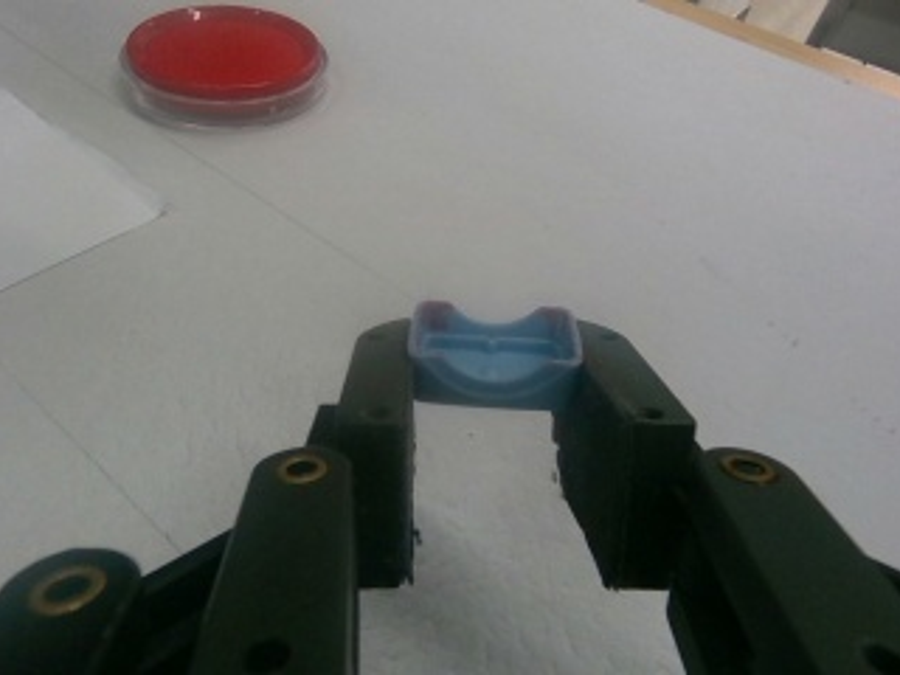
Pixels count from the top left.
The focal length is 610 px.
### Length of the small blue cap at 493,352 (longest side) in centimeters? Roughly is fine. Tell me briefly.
My estimate is 2 centimeters.

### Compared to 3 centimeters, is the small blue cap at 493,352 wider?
no

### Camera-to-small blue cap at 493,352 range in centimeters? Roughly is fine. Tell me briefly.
Its depth is about 8 centimeters.

